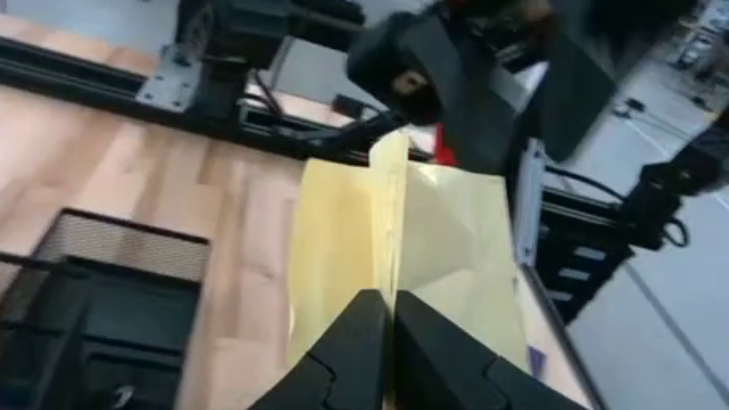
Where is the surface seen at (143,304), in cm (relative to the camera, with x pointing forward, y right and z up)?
(35.4, -15.7, -7.0)

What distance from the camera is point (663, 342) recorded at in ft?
6.818

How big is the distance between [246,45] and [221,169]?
0.419 feet

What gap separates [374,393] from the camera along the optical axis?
0.063 metres

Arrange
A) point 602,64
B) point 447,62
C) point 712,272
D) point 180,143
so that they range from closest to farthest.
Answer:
1. point 602,64
2. point 447,62
3. point 180,143
4. point 712,272

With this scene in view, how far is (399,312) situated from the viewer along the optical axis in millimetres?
93

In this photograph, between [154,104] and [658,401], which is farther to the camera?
[658,401]

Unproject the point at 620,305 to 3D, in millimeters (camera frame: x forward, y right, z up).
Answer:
(2190, 1071, -425)

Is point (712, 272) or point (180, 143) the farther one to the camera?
point (712, 272)

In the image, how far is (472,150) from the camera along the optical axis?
0.195 m

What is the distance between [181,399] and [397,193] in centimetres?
26.1

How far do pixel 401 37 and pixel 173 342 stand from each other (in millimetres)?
245

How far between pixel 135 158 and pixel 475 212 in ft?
1.432

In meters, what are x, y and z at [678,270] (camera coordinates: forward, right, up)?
(2.620, 1.568, -0.332)

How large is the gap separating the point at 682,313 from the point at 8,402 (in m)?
2.617

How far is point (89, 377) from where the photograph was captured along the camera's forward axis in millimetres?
293

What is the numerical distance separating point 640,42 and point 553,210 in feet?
1.764

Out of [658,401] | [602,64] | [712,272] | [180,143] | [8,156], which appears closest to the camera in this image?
[602,64]

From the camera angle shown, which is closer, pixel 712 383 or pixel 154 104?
pixel 154 104

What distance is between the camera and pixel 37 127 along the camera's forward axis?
0.473 meters

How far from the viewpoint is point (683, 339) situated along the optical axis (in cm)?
215.0

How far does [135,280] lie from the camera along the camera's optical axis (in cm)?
36.9

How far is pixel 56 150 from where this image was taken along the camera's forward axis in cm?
45.8
